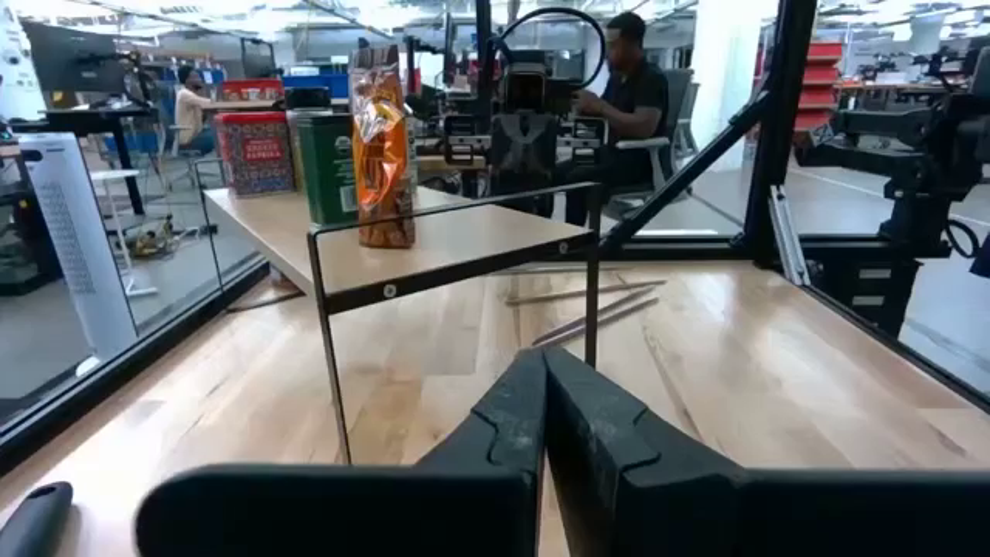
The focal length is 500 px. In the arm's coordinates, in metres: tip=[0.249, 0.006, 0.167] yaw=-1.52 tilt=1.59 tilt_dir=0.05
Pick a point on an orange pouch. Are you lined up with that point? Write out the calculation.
Orange pouch: at (381, 163)
Where the gripper would land, going straight down: below the image
Error right in the image ≈ -0.083 m
Error up in the image ≈ 0.221 m
Image right, in the arm's axes = (cos(yaw), sin(yaw)) = (cos(-1.52), sin(-1.52)) = (0.051, -0.999)
Image up, in the arm's axes = (-sin(yaw), cos(yaw)) = (0.999, 0.051)
Move = error right × image right + error up × image up = -0.083 × (0.051, -0.999) + 0.221 × (0.999, 0.051) = (0.217, 0.094) m
Target = tip + move = (0.249, 0.006) + (0.217, 0.094) = (0.466, 0.100) m
Length of the move = √(0.217² + 0.094²) = 0.236 m
Lined up (within 0.02 m)? 0.236 ≥ 0.02, so no
